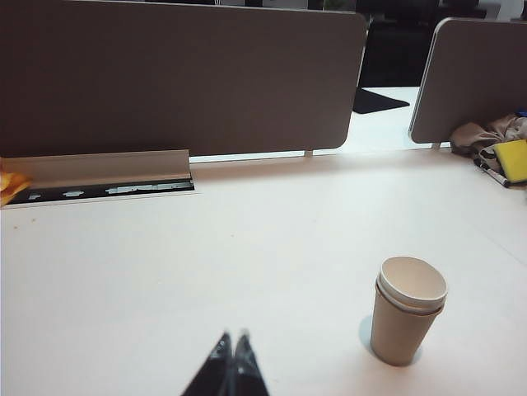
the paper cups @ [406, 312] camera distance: 0.40 m
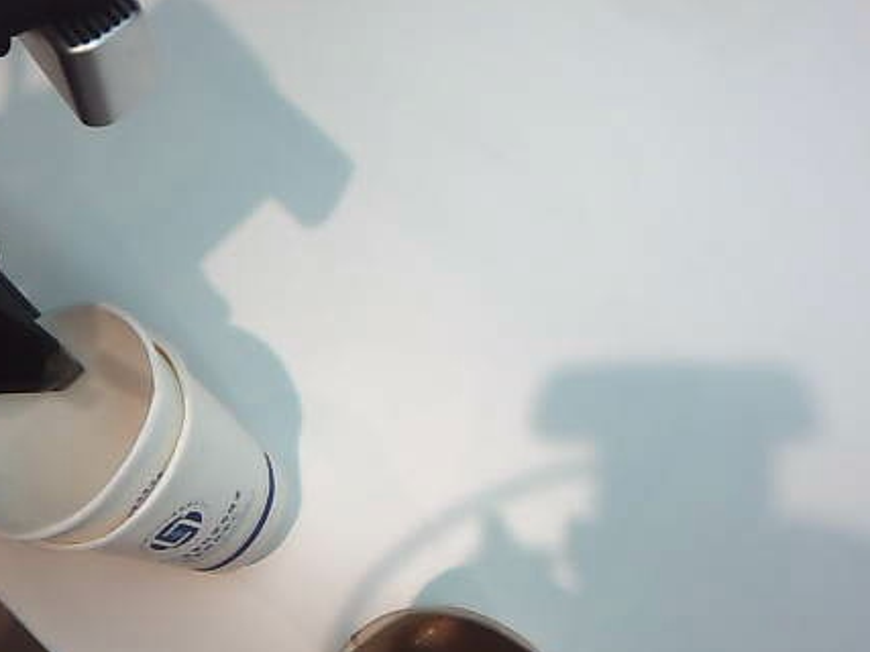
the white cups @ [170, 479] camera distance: 0.26 m
